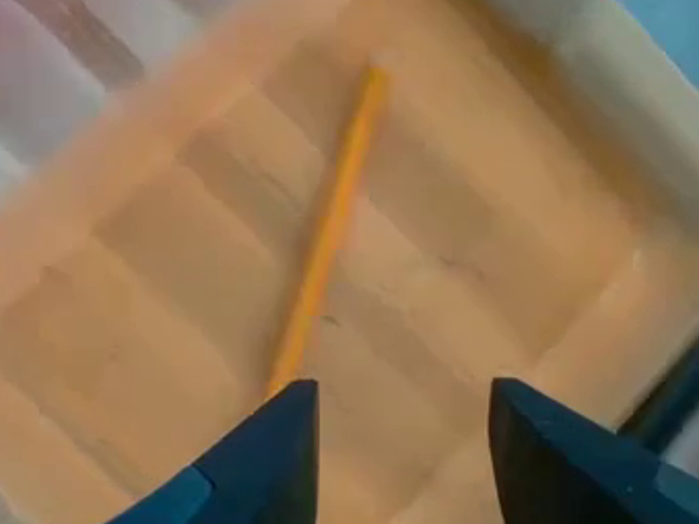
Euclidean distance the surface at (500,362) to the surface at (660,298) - 7.7 centimeters
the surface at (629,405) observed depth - 26.8 centimeters
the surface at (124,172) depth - 26.2 centimeters
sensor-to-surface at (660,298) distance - 29.3 centimeters
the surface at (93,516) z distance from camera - 24.7 centimeters
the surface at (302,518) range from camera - 8.5 centimeters
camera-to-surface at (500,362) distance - 28.6 centimeters
